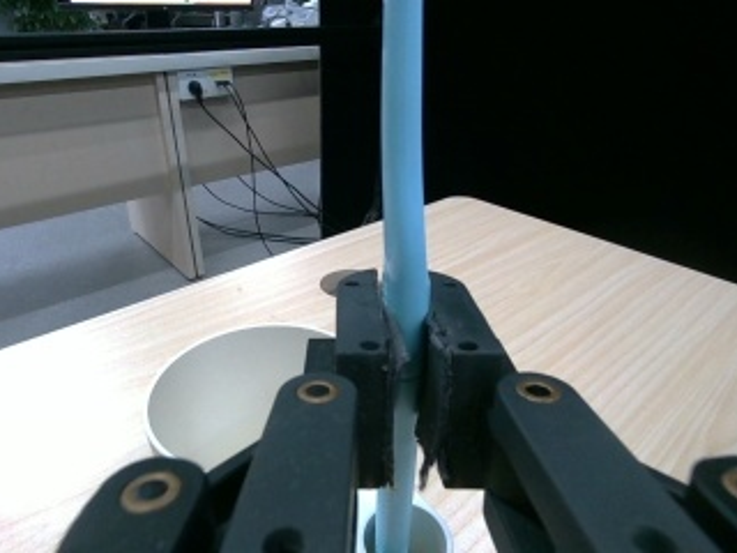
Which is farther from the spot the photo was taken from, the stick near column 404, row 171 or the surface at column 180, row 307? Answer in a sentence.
The more distant is the surface at column 180, row 307.
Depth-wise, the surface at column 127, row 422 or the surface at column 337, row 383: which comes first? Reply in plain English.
The surface at column 337, row 383, by the look of it.
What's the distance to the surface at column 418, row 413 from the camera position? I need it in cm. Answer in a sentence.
I'd say 9.2 cm.
